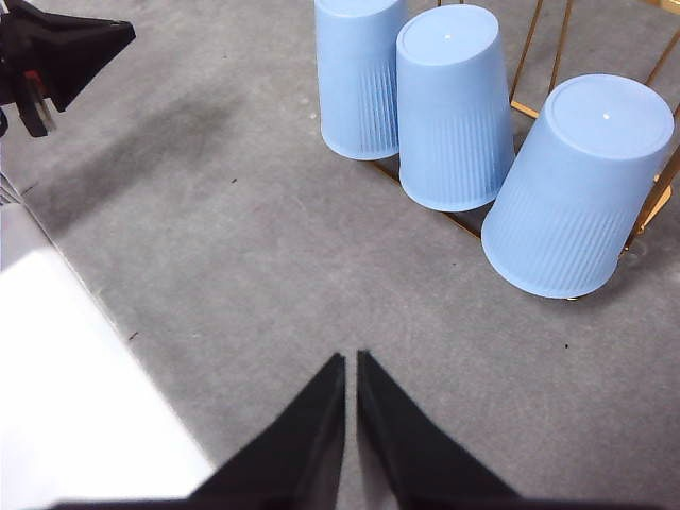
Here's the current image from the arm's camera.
> Looking at this picture, how long is the blue cup located at <558, 223> in cm?
11.8
> In the real world, how wide is the blue cup located at <558, 223> in cm?
6.3
> What's the distance to the blue cup located at <558, 223> from the camera position in cm?
24.0
